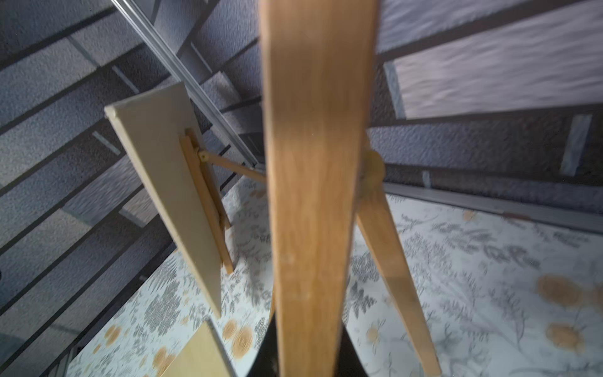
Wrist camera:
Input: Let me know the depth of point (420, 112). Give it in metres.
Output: About 0.295 m
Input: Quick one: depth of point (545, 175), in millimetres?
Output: About 251 mm
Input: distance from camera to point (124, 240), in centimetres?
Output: About 64.0 cm
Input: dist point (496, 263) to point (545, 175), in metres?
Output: About 0.118 m
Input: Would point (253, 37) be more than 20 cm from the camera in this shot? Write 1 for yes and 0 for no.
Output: 1
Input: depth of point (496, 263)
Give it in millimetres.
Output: About 237 mm
